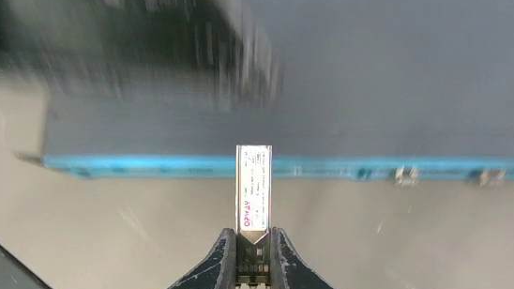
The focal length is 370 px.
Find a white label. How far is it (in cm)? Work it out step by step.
Pixel: (253, 157)
Opposite edges: (253, 230), (254, 146)
Span in the image = sqrt((254 - 253)^2 + (230 - 146)^2) = 84 px
Physical span ≈ 3.2 cm
Depth = focal length * physical span / span in the image = 370 * 3.2 / 84 = 14.1 cm
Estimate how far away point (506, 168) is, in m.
0.212
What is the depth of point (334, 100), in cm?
22.7
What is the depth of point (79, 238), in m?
0.271
